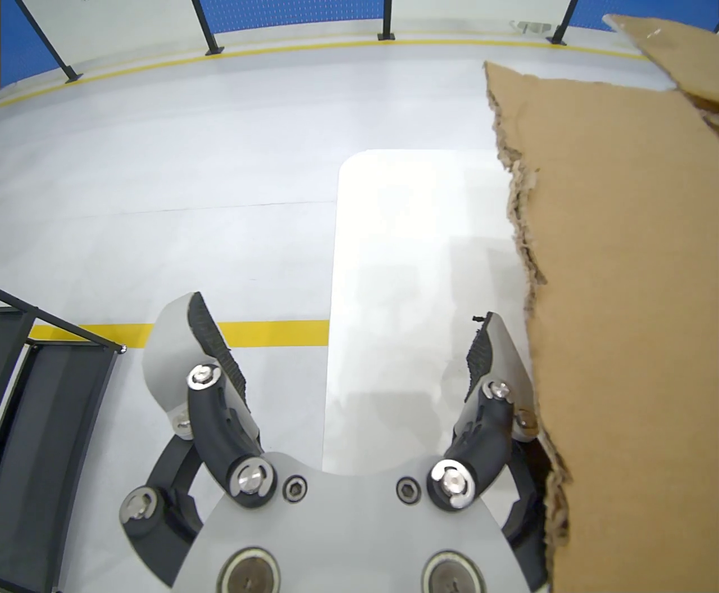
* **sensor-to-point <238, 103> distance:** 162 cm
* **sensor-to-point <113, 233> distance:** 118 cm
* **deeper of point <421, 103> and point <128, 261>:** Point <421, 103>
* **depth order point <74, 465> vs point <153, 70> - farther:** Point <153, 70>
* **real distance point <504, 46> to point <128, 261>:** 294 cm
